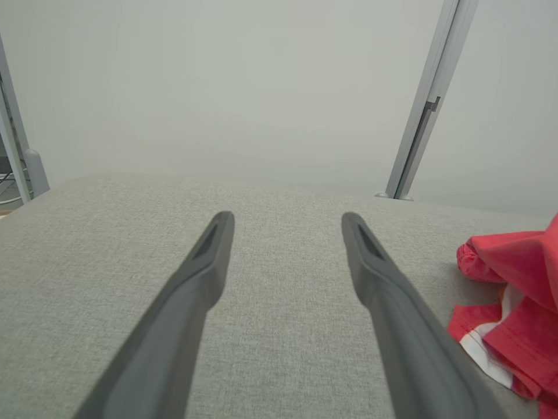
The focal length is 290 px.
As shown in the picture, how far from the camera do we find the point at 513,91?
23.63 inches

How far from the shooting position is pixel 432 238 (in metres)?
0.348

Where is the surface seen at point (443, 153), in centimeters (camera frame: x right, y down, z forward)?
(41.6, -14.0, 68.9)

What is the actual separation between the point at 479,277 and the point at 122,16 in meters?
0.790

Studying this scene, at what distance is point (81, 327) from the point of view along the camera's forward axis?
0.703ft

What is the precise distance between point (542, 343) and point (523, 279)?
0.048 metres

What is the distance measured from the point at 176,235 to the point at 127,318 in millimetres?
105

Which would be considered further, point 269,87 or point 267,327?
point 269,87

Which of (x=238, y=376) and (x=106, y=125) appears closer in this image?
(x=238, y=376)

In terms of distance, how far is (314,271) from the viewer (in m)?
0.279

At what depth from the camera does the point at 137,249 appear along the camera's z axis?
29.2 cm

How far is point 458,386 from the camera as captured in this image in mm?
49

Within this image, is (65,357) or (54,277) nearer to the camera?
(65,357)

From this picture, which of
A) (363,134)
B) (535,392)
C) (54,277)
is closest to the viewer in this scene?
(535,392)

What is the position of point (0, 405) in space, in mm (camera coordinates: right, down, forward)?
(-166, 116, 169)

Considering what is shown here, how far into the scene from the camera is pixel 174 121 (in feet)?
2.326

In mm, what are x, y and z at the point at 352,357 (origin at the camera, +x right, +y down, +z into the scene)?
(54, 109, 207)

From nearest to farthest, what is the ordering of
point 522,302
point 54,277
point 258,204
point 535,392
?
point 535,392 < point 522,302 < point 54,277 < point 258,204

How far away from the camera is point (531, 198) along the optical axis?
721mm

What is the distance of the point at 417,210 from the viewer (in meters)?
0.421

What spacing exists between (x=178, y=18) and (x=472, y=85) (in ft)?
2.189

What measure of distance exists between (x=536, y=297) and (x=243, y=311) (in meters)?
0.219

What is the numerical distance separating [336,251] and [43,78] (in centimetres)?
81.1
